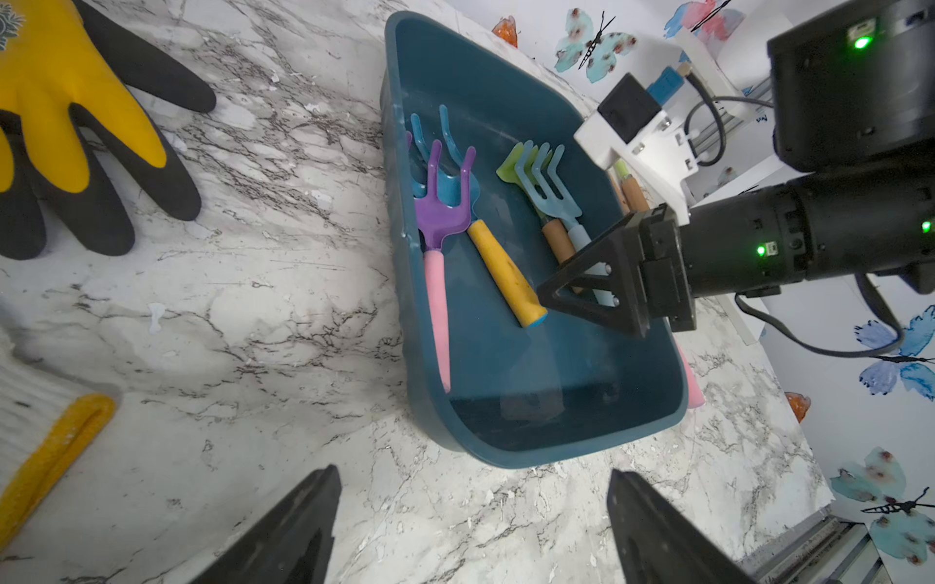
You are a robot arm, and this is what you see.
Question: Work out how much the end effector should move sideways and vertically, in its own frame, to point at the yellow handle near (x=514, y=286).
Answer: Right by 37 millimetres and down by 31 millimetres.

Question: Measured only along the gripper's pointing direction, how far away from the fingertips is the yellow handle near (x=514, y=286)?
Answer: 193 millimetres.

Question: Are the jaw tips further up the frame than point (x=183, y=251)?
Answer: No.

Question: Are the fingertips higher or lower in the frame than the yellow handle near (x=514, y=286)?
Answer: Lower.

